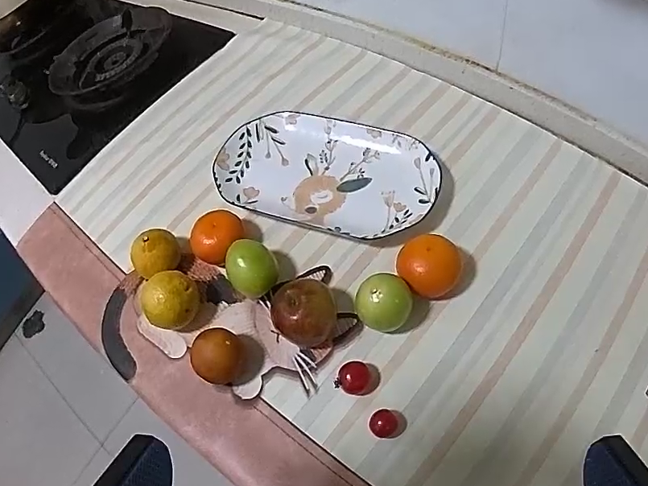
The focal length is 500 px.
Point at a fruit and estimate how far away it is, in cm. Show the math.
Pixel: (293, 297)
Opposite edges: (304, 278), (304, 348)
Apparent size = 348 - 278 = 70 px
Physical size ≈ 6.7 cm
Depth = focal length × physical size / apparent size = 500 × 6.7 / 70 = 47.9 cm
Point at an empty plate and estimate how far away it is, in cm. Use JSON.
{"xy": [237, 152], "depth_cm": 59.8}
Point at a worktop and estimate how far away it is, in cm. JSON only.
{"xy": [542, 265], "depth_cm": 52.4}
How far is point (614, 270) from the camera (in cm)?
51.4
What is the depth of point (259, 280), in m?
0.49
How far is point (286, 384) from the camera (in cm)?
48.5
